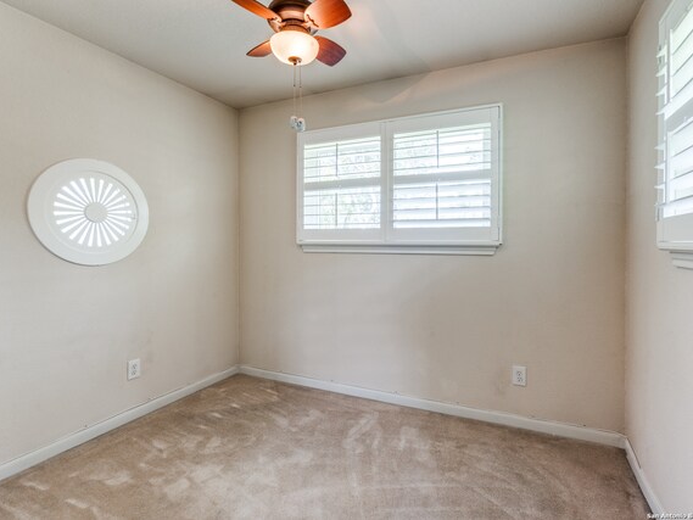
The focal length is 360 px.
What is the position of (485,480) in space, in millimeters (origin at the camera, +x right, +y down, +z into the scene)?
(702, 1112, 1810)

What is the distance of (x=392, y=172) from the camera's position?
2.64 metres

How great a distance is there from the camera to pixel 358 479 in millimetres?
1857

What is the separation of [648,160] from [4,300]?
327 cm

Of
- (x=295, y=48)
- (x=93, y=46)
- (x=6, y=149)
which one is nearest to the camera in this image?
(x=295, y=48)

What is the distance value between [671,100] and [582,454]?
1.83 metres

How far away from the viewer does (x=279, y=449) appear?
7.01 feet

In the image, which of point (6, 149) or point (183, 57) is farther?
point (183, 57)

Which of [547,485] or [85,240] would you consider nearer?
[547,485]

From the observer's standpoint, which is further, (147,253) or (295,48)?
(147,253)

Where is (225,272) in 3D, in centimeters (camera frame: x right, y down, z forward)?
(-106, 11, 326)

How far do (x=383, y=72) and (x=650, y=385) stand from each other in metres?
2.42

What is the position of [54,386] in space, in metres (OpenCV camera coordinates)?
(-1.65, 0.72, 2.14)

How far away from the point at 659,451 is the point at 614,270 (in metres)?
0.96

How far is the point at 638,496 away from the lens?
5.45ft

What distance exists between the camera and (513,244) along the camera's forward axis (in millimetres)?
2313

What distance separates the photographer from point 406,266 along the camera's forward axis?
2.64m

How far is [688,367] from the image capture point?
4.13 ft

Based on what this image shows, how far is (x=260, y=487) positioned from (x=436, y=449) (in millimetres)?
985

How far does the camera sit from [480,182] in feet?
7.72

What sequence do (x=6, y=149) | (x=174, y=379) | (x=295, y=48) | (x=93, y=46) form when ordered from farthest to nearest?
(x=174, y=379) → (x=93, y=46) → (x=6, y=149) → (x=295, y=48)

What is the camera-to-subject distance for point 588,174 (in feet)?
6.94

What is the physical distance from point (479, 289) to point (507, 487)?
1.14 meters
